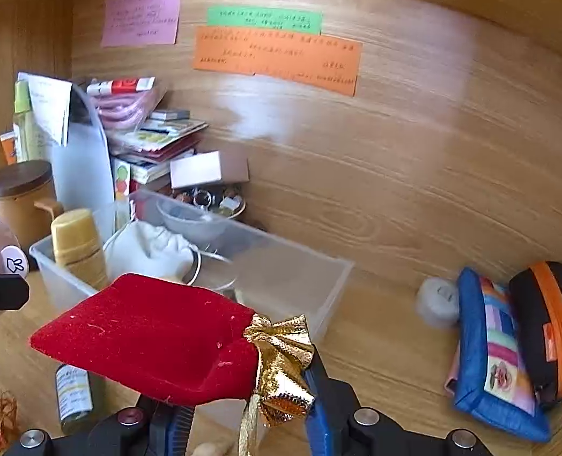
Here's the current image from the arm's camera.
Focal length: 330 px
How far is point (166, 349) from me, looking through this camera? about 8.2 cm
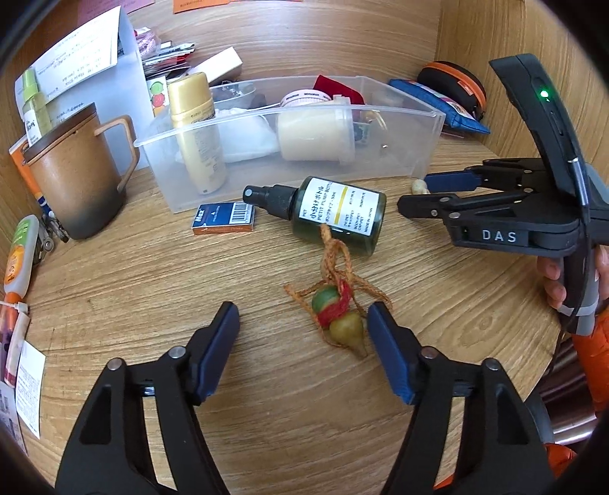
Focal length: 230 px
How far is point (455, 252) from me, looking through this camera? about 15.7 cm
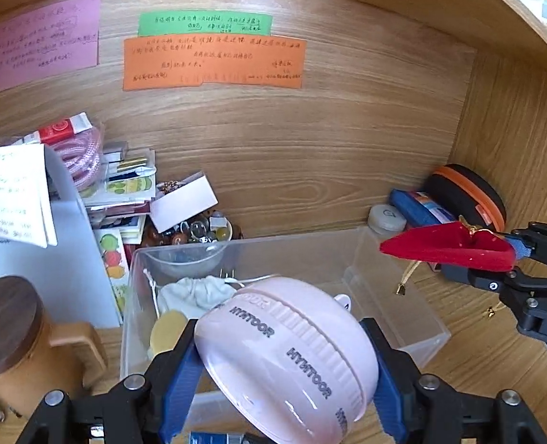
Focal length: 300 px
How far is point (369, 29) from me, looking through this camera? about 31.6 cm
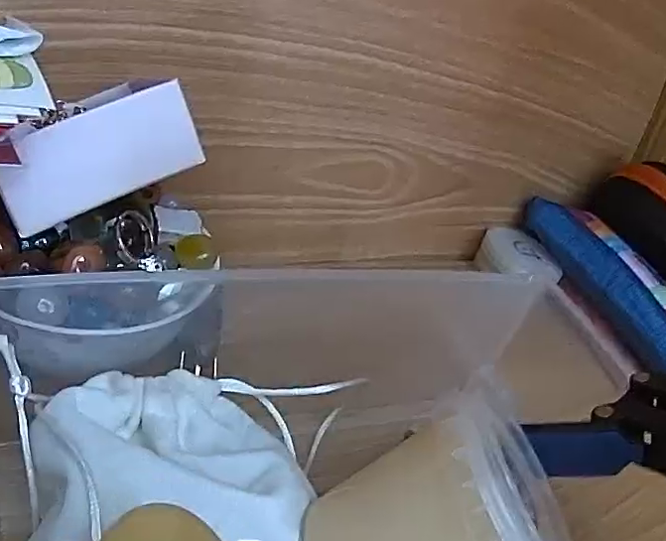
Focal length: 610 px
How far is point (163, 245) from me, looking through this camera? about 24.0 cm
